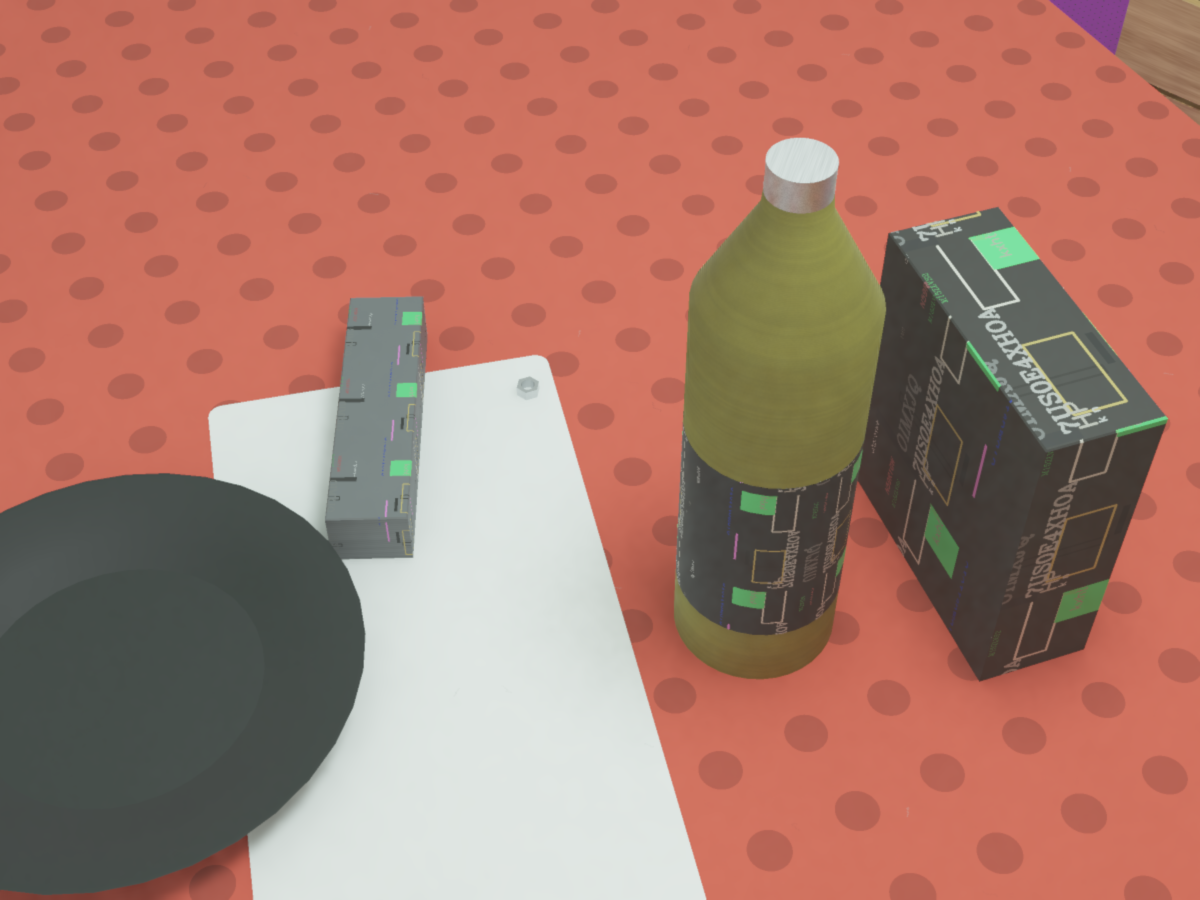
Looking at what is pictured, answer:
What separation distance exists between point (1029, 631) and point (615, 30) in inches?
25.30

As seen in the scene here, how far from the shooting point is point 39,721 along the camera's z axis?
0.859m

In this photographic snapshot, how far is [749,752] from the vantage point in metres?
0.850

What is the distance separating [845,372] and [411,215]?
50.1 cm

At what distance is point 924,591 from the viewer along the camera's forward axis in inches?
36.22

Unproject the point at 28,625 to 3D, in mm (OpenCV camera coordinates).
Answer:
(-312, 96, 901)

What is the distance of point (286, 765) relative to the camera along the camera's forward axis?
826 millimetres

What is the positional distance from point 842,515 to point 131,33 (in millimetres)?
775

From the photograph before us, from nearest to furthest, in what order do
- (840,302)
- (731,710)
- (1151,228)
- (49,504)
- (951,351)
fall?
(840,302) < (951,351) < (731,710) < (49,504) < (1151,228)

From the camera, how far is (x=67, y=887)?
77.5 centimetres

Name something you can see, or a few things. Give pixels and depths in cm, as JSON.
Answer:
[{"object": "box", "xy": [1001, 441], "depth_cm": 78.3}]

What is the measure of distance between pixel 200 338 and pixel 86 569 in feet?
0.643

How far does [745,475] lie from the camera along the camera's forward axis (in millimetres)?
764

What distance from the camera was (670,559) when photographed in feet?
3.071

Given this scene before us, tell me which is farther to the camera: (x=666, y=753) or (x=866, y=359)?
(x=666, y=753)

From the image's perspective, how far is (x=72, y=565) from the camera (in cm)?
92.5

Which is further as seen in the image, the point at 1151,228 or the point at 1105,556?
the point at 1151,228

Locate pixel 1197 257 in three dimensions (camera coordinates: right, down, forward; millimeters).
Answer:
(402, -129, 1109)
